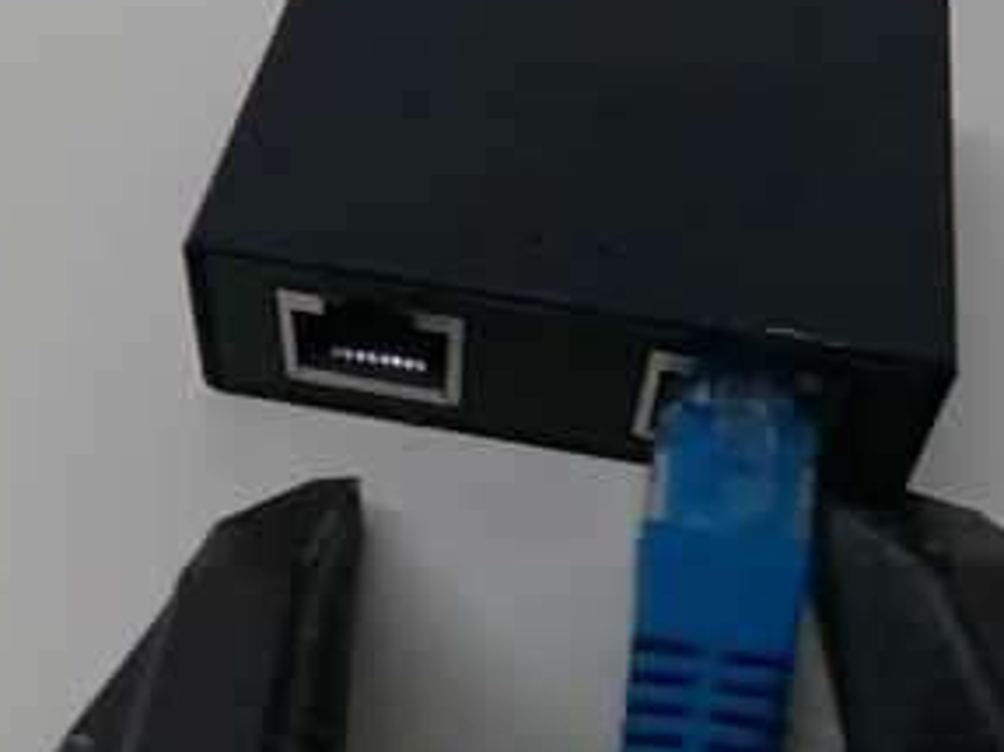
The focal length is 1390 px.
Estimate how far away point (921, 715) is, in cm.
7.2
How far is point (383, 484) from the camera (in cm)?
10.8
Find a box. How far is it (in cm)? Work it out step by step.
Location: (599, 155)
Edge pixels: (229, 138), (953, 238)
Size in pixels = √((953 − 229)² + (238 − 138)²) = 731 px
Actual size ≈ 5.2 cm
Depth = focal length × actual size ÷ size in pixels = 1390 × 5.2 ÷ 731 = 9.9 cm
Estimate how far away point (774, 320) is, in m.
0.094
